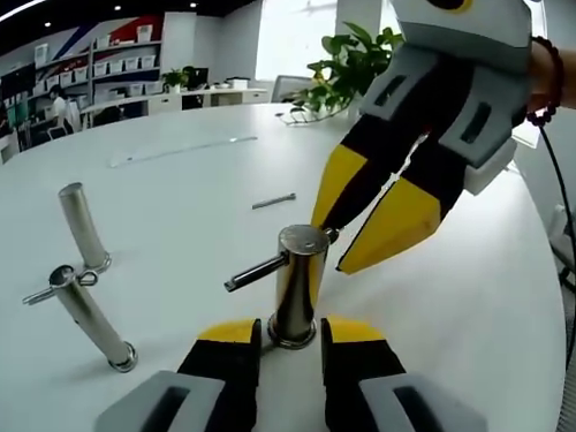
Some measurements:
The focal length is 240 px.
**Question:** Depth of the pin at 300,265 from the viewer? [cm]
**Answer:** I'd say 8.6 cm.

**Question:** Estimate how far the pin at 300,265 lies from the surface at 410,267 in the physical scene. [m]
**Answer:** It comes to 0.132 m.

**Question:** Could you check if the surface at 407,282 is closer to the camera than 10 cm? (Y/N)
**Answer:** N.

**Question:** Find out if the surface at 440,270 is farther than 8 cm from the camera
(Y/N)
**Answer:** Y.

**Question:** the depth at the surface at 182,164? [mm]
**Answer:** It's roughly 328 mm from the lens.

